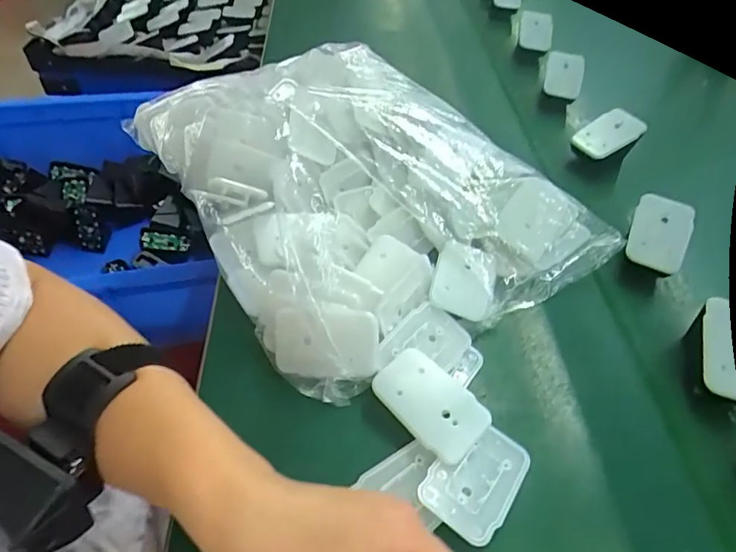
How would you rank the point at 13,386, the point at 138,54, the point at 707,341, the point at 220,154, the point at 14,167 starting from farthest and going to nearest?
the point at 138,54 → the point at 14,167 → the point at 220,154 → the point at 707,341 → the point at 13,386

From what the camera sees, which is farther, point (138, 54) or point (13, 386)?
point (138, 54)

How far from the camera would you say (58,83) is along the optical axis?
2.795ft

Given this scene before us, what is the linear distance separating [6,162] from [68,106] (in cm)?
11.5

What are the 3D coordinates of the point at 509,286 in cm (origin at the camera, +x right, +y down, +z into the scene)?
(10.3, 0.7, 35.5)

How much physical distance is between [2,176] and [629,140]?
0.790 metres

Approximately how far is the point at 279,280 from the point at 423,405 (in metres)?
0.126

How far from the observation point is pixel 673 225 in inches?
14.88

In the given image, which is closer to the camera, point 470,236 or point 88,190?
point 470,236

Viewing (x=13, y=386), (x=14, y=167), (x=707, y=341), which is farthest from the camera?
(x=14, y=167)

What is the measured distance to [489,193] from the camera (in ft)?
1.252

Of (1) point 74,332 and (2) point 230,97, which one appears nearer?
(1) point 74,332

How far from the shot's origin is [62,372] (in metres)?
0.241

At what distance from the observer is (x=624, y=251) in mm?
380

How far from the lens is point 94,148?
2.402 feet

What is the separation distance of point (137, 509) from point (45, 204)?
51.4cm

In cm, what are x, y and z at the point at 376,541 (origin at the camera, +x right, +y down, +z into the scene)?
(0.4, 10.4, 19.0)

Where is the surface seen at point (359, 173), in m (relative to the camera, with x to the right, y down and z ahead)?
(-0.007, -0.083, 0.394)

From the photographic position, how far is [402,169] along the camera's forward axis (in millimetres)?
376

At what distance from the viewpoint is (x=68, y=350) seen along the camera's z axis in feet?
0.825

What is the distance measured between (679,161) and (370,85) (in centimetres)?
73.1

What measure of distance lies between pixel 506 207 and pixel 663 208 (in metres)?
0.126

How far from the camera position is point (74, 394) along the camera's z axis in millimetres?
233
